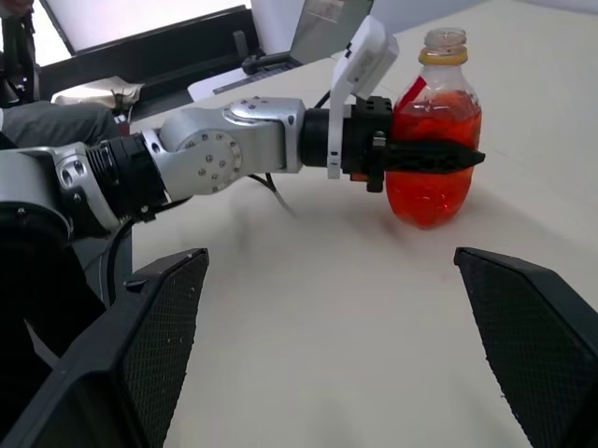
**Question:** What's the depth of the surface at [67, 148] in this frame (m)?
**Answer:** approximately 0.262 m

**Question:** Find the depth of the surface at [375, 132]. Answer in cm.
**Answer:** approximately 27.2 cm

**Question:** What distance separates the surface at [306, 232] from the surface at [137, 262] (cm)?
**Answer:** approximately 17.0 cm

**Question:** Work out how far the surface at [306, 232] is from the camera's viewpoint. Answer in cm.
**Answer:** approximately 35.5 cm

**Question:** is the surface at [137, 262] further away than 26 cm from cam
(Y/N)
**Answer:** Y

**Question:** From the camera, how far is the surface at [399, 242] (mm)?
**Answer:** approximately 323 mm

